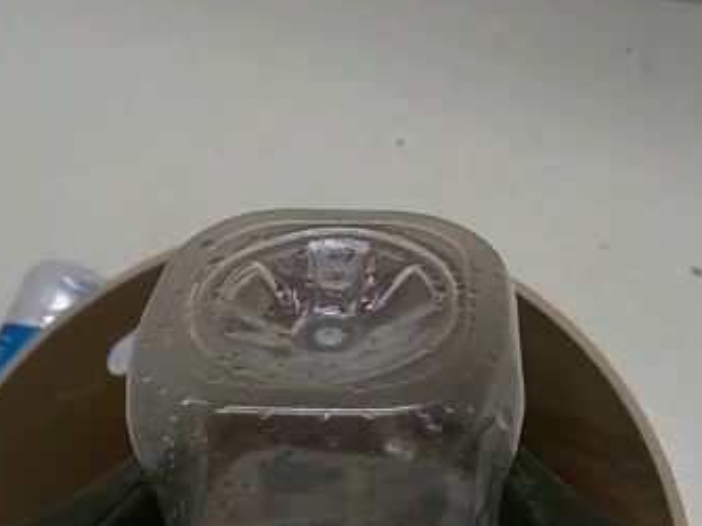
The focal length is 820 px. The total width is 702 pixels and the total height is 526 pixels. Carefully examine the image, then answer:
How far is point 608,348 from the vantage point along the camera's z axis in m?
0.465

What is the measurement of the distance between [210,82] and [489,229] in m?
0.238

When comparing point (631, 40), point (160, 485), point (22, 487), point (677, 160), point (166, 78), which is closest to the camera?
point (160, 485)

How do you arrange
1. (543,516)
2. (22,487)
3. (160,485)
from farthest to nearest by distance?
(22,487), (160,485), (543,516)

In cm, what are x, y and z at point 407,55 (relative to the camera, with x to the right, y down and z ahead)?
(4.1, -14.6, 60.5)

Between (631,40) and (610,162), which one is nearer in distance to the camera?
(610,162)

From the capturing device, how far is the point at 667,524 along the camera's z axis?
0.613ft

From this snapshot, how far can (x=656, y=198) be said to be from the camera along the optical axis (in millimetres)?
515

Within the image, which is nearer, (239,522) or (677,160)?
(239,522)

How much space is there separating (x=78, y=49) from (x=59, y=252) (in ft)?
0.610

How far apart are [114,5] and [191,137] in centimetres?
15.9

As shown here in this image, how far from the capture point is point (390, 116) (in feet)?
1.894

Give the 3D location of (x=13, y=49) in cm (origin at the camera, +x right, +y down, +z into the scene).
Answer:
(-26.2, -16.4, 66.6)

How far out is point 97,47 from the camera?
0.653m

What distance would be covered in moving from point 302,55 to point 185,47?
9.2 centimetres

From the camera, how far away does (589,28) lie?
0.596 metres

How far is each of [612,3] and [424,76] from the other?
0.148 m

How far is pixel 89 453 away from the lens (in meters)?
0.260

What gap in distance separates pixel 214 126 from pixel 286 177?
0.072m

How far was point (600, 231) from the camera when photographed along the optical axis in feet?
1.665

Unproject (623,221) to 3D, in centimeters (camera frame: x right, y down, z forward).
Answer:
(16.9, -2.5, 50.9)

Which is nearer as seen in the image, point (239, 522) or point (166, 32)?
point (239, 522)

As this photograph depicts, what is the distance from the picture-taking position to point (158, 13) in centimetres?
66.3
